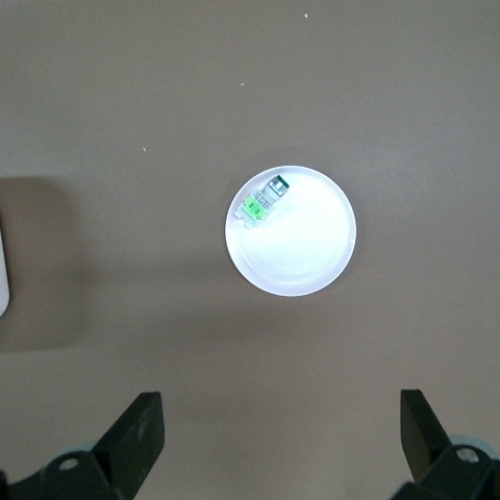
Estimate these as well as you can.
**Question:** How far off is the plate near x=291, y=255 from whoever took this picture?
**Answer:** 0.587 meters

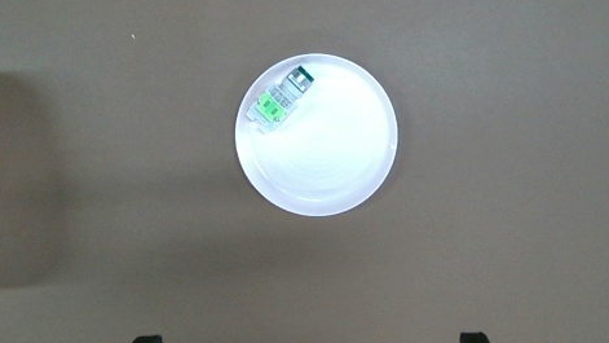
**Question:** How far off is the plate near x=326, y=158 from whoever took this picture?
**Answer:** 0.585 meters

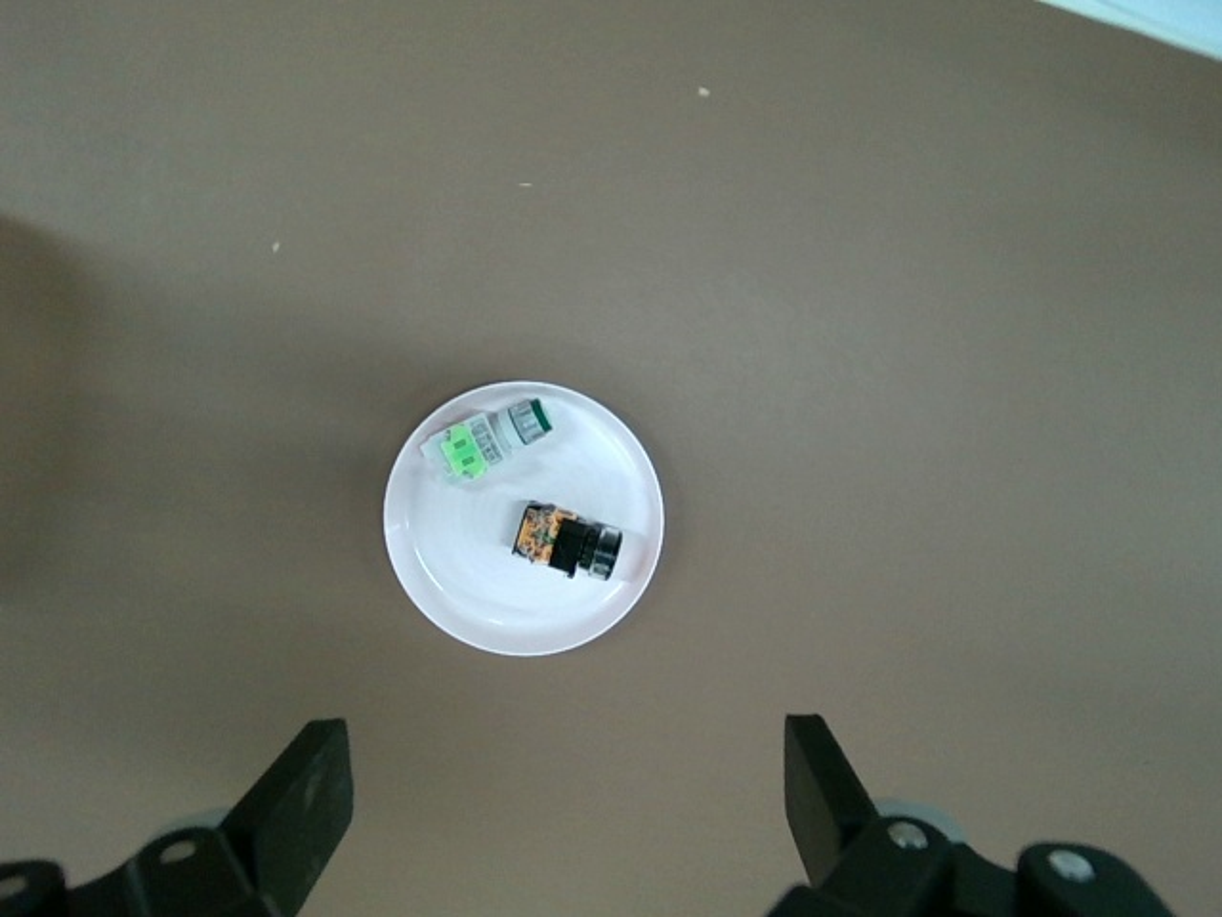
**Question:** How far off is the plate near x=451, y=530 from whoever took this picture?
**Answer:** 0.501 meters

